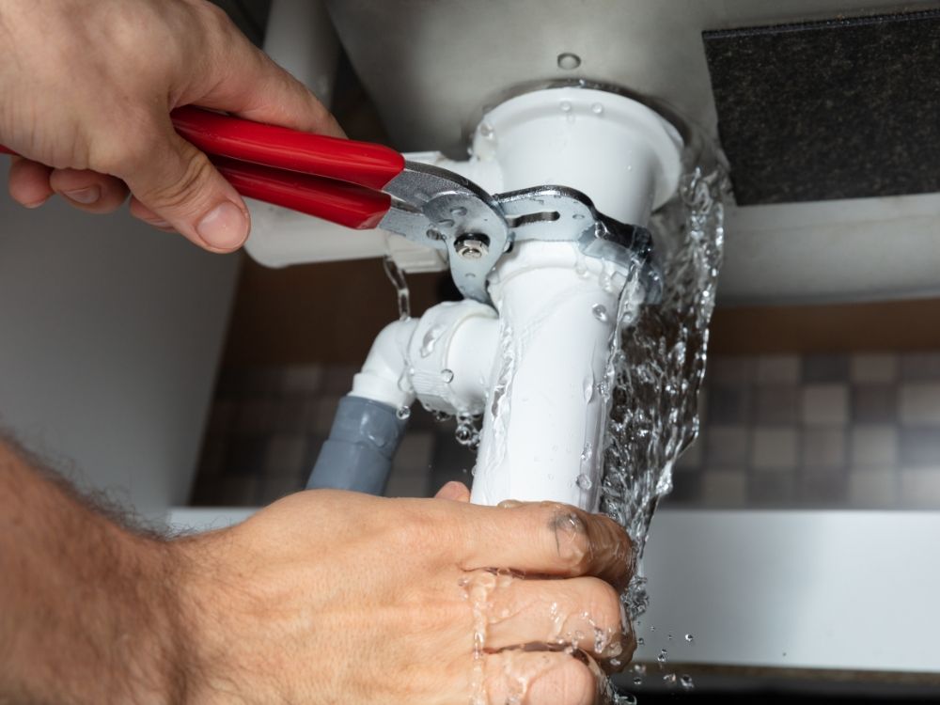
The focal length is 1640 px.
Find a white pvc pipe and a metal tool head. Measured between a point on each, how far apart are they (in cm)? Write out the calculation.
White pvc pipe: at (547, 377), depth ≈ 57.6 cm
Metal tool head: at (505, 224), depth ≈ 59.5 cm
Difference in the image plane ≈ 5.7 cm
Depth difference = 59.5 - 57.6 = 1.9 cm
Straight-line distance = √(difference in the image plane² + depth difference²) = √(5.7² + 1.9²) = 6.0 cm
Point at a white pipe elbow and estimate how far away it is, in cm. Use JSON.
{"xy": [387, 367], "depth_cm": 65.1}
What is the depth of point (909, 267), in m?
0.73
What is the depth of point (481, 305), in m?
0.63
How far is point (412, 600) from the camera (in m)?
0.52
